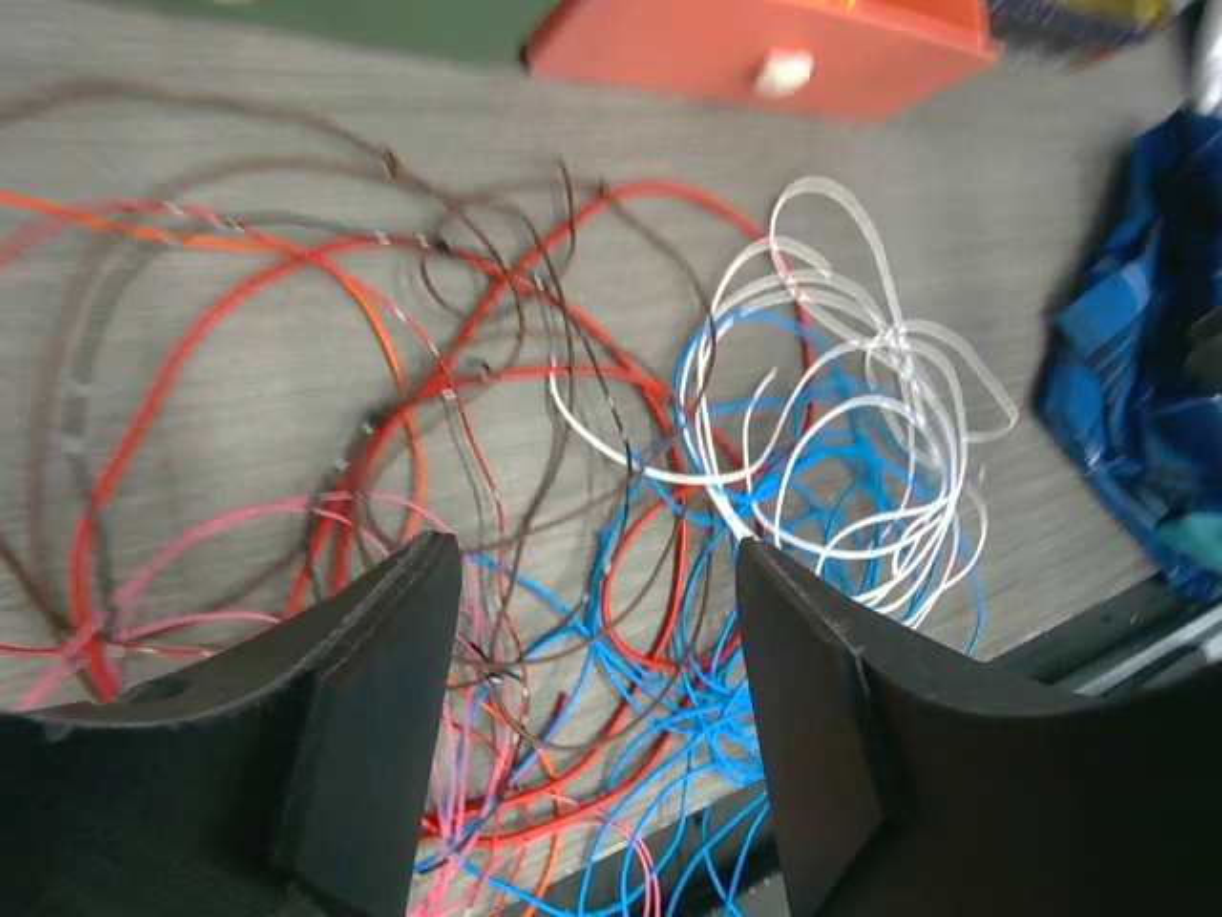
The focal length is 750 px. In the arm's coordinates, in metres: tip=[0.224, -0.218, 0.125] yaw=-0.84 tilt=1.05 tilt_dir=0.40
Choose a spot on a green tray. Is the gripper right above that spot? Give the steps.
Green tray: pixel (464, 29)
Spot straight below the gripper: (429, 541)
Gap right in the picture ≈ -0.002 m
Gap up in the picture ≈ 0.160 m
Picture right, in the arm's axes = (cos(yaw), sin(yaw)) = (cos(-0.84), sin(-0.84)) = (0.667, -0.745)
Picture up, in the arm's axes = (-sin(yaw), cos(yaw)) = (0.745, 0.667)
Move = gap right × picture right + gap up × picture up = -0.002 × (0.667, -0.745) + 0.160 × (0.745, 0.667) = (0.118, 0.108) m
New position = tip + move = (0.224, -0.218) + (0.118, 0.108) = (0.342, -0.110) m
Distance to move = √(0.118² + 0.108²) = 0.160 m
Lined up (within 0.02 m)? 0.160 ≥ 0.02, so no
